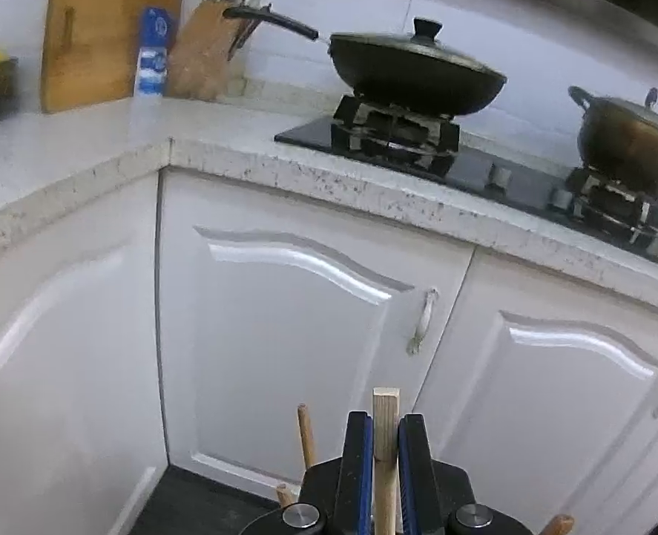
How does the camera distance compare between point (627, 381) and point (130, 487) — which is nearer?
point (627, 381)

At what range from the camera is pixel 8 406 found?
0.389m

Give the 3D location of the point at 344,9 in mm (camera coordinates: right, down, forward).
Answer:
(21, -629, 987)

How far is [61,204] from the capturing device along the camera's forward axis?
0.400 metres

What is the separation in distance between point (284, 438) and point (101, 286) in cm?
43.8

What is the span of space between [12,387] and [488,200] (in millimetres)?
636

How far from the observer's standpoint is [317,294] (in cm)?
65.3

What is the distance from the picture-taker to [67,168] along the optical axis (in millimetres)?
417

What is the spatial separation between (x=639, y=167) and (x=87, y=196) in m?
0.850

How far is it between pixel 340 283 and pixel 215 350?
25.8 cm

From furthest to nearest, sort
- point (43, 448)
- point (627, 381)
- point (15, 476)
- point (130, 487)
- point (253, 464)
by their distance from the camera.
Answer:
1. point (253, 464)
2. point (130, 487)
3. point (627, 381)
4. point (43, 448)
5. point (15, 476)

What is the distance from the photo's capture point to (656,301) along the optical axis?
1.682ft

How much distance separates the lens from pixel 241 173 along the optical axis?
580 millimetres

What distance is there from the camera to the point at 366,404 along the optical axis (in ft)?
2.355

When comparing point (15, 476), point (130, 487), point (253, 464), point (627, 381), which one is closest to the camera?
point (15, 476)

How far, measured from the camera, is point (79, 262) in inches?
19.30

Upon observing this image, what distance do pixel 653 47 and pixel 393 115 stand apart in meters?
0.726

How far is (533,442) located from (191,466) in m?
0.701

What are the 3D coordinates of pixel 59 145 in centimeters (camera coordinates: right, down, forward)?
(-33.7, -15.9, 48.7)

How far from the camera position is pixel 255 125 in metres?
0.743

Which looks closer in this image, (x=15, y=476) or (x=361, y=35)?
(x=15, y=476)

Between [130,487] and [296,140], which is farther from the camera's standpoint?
[130,487]

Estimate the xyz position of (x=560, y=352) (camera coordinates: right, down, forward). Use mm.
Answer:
(338, 119, 601)
